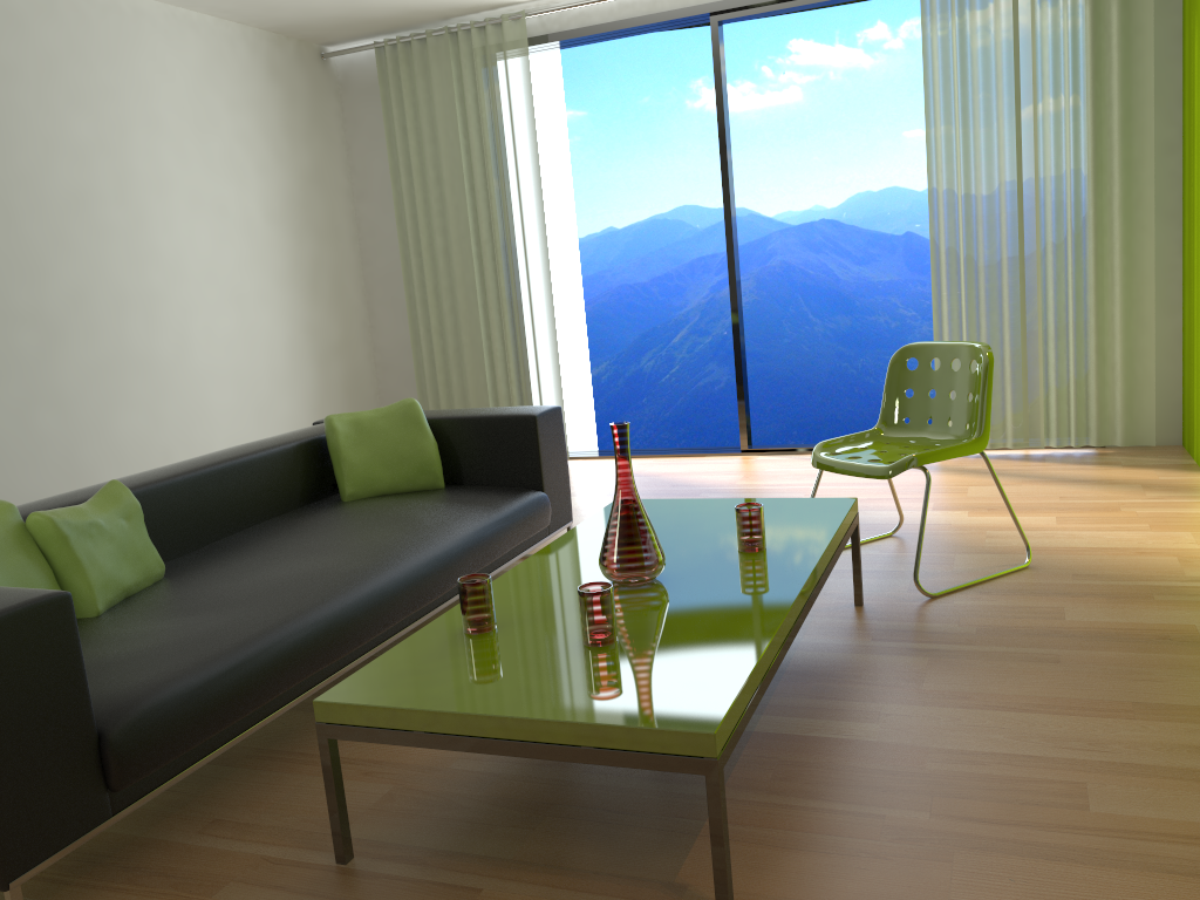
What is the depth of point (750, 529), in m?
2.73
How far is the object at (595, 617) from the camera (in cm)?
218.4
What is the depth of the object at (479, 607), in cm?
233.4
